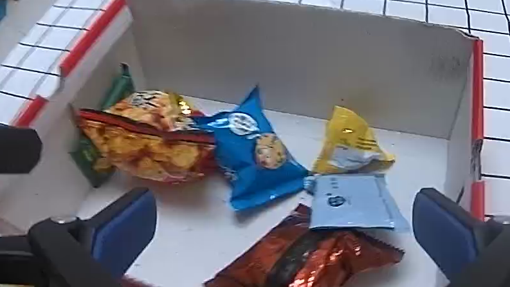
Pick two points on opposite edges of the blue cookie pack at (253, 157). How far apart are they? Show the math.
Actual span ≈ 7.2 cm
Edge pixels: (230, 110), (275, 199)
Span in the image = sqrt((275 - 230)^2 + (199 - 110)^2) = 100 px
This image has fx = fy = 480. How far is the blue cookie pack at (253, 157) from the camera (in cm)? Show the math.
Distance = focal length * actual span / span in the image = 480 * 7.2 / 100 = 34.6 cm
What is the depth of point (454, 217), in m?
0.105
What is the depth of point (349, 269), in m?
0.267
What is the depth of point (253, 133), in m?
0.336
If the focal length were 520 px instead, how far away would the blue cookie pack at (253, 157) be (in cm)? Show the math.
Distance = focal length * actual span / span in the image = 520 * 7.2 / 100 = 37.4 cm
